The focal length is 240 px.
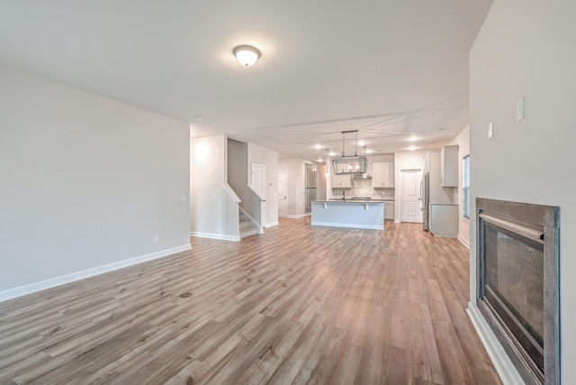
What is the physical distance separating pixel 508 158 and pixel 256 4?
2226mm

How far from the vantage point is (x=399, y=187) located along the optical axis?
920cm

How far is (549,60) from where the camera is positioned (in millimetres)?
1138

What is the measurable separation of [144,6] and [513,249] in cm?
339

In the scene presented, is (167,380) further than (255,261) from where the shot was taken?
No

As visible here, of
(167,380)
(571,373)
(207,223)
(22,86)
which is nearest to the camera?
(571,373)

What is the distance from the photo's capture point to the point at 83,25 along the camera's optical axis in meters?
2.20

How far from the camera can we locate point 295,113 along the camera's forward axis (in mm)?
4590

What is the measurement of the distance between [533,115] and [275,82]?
2.76 meters

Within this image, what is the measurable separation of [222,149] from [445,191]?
20.8ft

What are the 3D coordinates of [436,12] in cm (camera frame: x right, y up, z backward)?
(126, 154, -202)

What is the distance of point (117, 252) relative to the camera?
4008 mm

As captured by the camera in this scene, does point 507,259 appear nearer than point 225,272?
Yes

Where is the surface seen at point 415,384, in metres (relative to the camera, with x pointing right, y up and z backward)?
(0.84, -1.26, -1.56)

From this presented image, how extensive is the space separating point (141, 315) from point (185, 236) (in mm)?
2889

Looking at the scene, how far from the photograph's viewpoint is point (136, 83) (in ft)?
11.0

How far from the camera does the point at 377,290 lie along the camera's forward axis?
3.06m

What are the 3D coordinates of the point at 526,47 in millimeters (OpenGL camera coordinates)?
(1367, 832, -1362)

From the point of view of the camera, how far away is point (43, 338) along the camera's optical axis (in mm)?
2105

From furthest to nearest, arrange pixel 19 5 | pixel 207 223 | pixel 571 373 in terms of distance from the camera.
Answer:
pixel 207 223, pixel 19 5, pixel 571 373

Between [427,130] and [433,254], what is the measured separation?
9.95 ft

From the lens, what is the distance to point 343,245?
5504 millimetres

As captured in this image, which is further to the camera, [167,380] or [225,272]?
[225,272]
